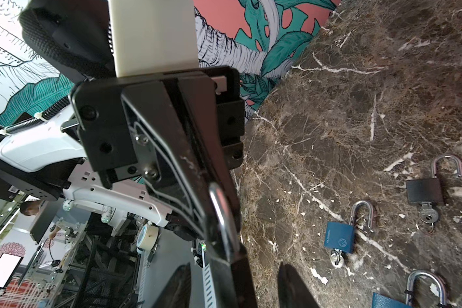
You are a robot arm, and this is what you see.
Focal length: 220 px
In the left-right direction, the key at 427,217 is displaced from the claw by 22.6 centimeters to the right.
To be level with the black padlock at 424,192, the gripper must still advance 14.2 centimeters.
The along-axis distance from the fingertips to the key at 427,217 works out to 12.7 centimeters.
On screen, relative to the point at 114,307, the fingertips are higher.
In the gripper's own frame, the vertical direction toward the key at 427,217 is down.
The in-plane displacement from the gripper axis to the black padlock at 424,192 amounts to 22.6 centimeters to the right and 6.6 centimeters down.
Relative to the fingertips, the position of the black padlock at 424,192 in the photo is higher.
